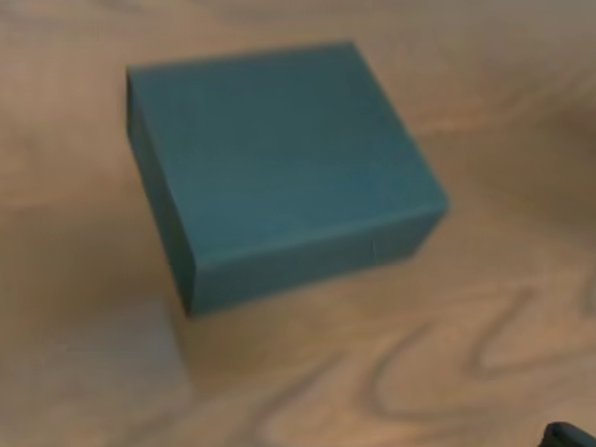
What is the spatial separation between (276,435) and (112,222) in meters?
0.209

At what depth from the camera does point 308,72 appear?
1.601 ft

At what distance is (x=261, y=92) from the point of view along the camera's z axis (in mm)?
463

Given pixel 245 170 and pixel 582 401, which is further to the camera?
pixel 582 401

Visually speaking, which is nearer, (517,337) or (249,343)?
(249,343)

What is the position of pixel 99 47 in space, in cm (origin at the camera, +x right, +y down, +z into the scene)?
(-19.3, -17.1, 56.3)

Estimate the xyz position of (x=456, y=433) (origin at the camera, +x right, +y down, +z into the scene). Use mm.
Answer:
(117, 156, 436)

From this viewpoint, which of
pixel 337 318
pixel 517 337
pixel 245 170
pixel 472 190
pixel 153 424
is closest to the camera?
pixel 153 424

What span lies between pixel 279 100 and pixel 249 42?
182mm

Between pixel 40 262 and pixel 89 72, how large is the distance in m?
0.205

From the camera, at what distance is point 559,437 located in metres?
0.089

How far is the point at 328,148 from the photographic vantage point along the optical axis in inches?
17.63

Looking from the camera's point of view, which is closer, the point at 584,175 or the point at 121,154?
the point at 121,154

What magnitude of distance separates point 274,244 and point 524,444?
246mm

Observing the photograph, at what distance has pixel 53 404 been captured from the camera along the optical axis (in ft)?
1.238

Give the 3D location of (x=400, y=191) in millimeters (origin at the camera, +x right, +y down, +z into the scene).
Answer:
(76, -23, 444)

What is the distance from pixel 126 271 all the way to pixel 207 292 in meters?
0.079

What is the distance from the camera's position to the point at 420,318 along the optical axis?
48.3cm

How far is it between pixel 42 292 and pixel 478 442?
340 mm

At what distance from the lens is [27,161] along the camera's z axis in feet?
1.559

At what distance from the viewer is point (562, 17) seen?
30.65 inches

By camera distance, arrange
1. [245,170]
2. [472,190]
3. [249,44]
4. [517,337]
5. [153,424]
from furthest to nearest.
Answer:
1. [249,44]
2. [472,190]
3. [517,337]
4. [245,170]
5. [153,424]

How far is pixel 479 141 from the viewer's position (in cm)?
61.5
